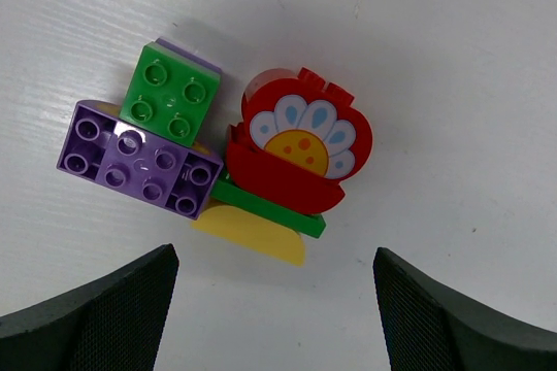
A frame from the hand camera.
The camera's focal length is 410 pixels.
If the photo were rotated 90 degrees clockwise, which would be further left: the purple brick located at (122, 158) or the green brick located at (172, 89)?
the purple brick
To centre the purple brick located at (122, 158), which direction would be productive to pan, right or left?
left
To grab the purple brick located at (122, 158), should the gripper move toward the left or right side of the image?
left
